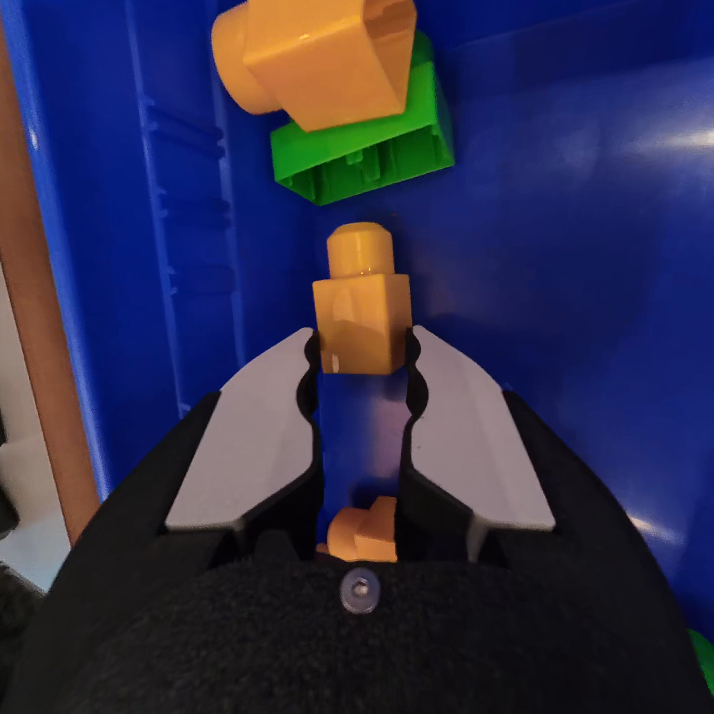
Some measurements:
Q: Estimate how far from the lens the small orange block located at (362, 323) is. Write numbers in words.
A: thirteen centimetres
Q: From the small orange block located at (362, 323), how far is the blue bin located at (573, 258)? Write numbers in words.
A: eight centimetres
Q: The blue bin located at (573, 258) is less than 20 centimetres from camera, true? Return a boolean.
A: true
